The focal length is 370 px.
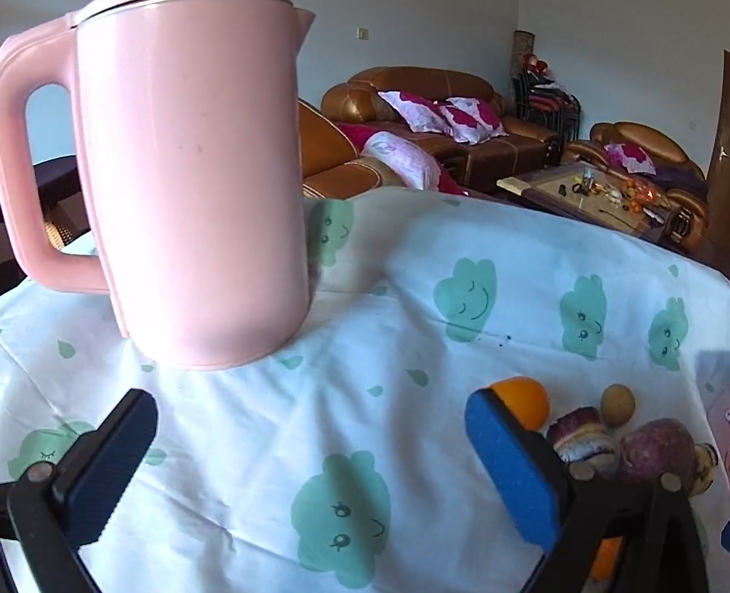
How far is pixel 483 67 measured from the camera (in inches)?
128.43

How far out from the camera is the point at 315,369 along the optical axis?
0.21 meters

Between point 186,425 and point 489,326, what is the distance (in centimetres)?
20.7

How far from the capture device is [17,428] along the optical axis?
0.420 ft

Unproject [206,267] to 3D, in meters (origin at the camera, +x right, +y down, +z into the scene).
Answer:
(-0.080, -0.015, 0.178)

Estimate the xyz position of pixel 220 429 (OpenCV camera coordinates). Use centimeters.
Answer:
(-7.4, 7.0, 17.5)

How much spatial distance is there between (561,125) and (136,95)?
161.51 inches

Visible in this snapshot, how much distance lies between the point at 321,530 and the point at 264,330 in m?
0.12

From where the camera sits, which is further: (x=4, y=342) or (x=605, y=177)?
(x=605, y=177)

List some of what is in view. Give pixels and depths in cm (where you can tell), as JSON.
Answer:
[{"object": "pink kettle", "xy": [193, 174], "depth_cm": 14.7}, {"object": "fruit", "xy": [643, 447]}]

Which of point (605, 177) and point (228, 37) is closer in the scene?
point (228, 37)

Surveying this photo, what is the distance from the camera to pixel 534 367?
0.23m

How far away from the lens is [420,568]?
125mm

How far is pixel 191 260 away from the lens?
0.565ft

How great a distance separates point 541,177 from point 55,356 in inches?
78.29

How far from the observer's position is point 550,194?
4.947 feet

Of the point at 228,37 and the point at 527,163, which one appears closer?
the point at 228,37

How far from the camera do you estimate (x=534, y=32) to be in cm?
327.6
